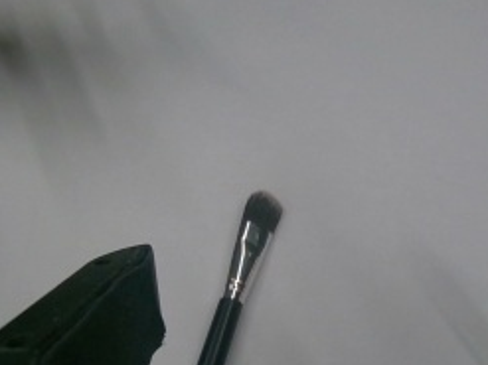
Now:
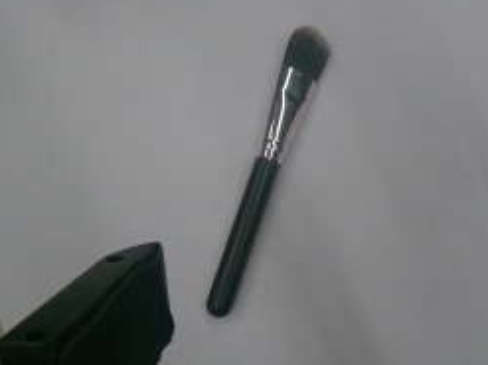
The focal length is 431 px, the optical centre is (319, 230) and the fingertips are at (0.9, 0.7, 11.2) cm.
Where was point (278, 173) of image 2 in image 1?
[241, 312]
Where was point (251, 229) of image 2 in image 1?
out of view
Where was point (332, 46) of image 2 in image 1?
[285, 206]
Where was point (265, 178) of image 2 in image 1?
[228, 316]
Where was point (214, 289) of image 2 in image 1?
out of view
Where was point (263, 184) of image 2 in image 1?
[226, 322]
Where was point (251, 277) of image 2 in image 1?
out of view
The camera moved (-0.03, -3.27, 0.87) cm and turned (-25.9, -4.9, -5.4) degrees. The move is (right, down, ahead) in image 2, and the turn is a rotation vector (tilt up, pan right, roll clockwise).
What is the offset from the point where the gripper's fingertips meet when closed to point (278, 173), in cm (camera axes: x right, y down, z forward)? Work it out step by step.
Same point in image 1: (241, 312)
Lens distortion: small
Without the rotation = (241, 312) rotated by (25.9, 4.9, 5.4) degrees = (280, 108)
Parallax in y = 108 - 173 = -65 px
Pixels from centre = 108 - 230 = -122 px
Depth = (focal length * move down - pixels from centre * move ahead) / parallax = (431 * (-3.27) - (-122) * 0.87) / (-65) = (-1409.37 - (-106.14)) / (-65) = -1303.23 / (-65) = 20.0 cm
Right of the camera = (x - centre x) * depth / focal length = (278 - 319) * 20.0 / 431 = -1.9 cm
Down from the camera = (y - centre y) * depth / focal length = (173 - 230) * 20.0 / 431 = -2.6 cm
Offset = (right, down, depth) - fingertips = (-1.9, -2.6, 20.0) - (0.9, 0.7, 11.2) = (-2.8, -3.3, 8.8) cm
Between the fingers? no
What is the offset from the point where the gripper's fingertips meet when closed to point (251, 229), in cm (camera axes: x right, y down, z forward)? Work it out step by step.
Same point in image 1: out of view, so can't triangulate
Depth ~ 19.4 cm
Right of the camera = (x - centre x) * depth / focal length = (251 - 319) * 19.4 / 431 = -3.1 cm
Down from the camera = (y - centre y) * depth / focal length = (229 - 230) * 19.4 / 431 = 0.0 cm
Offset = (right, down, depth) - fingertips = (-3.1, 0.0, 19.4) - (0.9, 0.7, 11.2) = (-4.0, -0.7, 8.2) cm
Between the fingers? no
